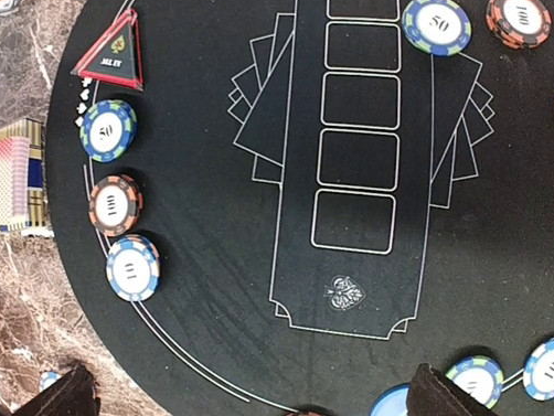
From the viewpoint of someone looking out from the camera, is the blue-green striped chip near x=435, y=23 on their left or right? Answer in JSON.
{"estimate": "right"}
If air were blown at the blue-green striped chip near x=435, y=23 from the photo's middle outward, which way would the blue-green striped chip near x=435, y=23 be pushed, right or left? Answer in JSON.
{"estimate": "right"}
Which direction, right or left, would you tug the orange-black striped chip near x=519, y=18 to get it farther from the middle of the image? Answer in JSON.
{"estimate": "right"}
Is the statement 'the orange-black striped chip near x=519, y=18 is to the right of the gripper, as the camera sees it' false or true? Answer in JSON.
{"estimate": "true"}
